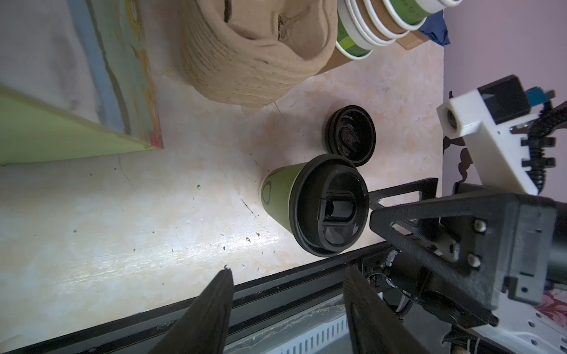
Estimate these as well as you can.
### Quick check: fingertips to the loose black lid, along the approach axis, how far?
25.8 cm

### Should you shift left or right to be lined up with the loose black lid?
right

